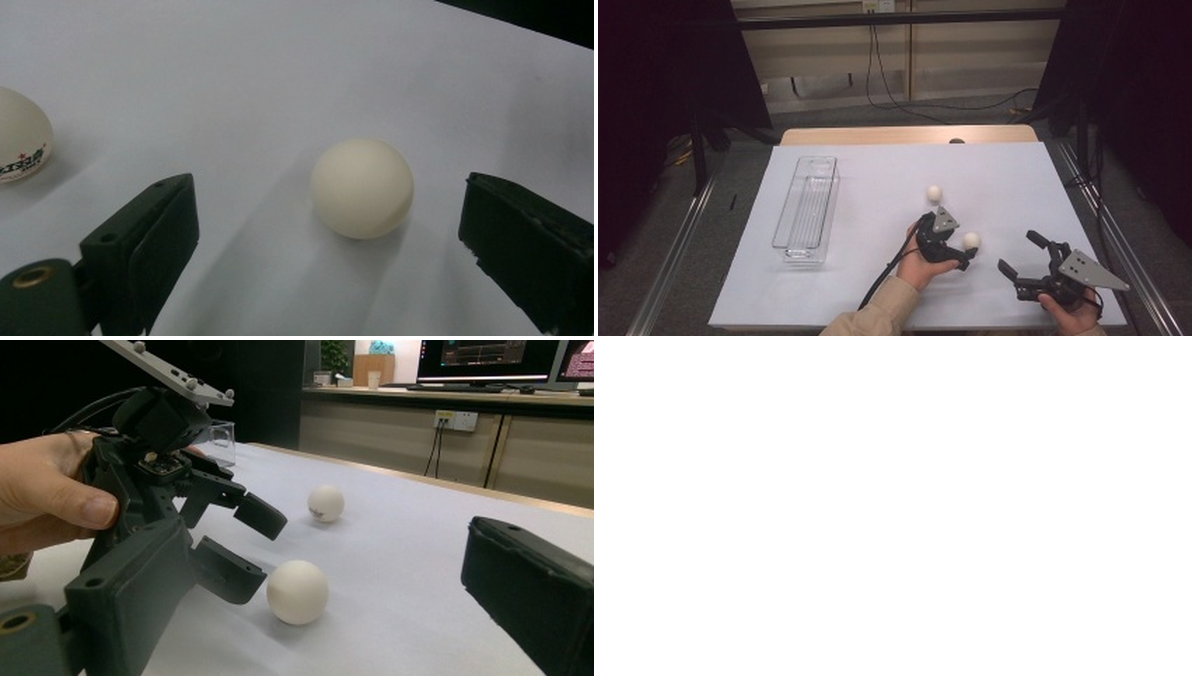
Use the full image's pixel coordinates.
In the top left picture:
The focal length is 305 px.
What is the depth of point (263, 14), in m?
0.252
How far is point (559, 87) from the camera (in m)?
0.228
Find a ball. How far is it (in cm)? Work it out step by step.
Pixel: (361, 187)
Edge pixels: (311, 188), (413, 188)
Size in pixels = 413 - 311 = 102 px
Real size ≈ 3.8 cm
Depth = focal length * real size / size in pixels = 305 * 3.8 / 102 = 11.4 cm
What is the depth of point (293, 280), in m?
0.117
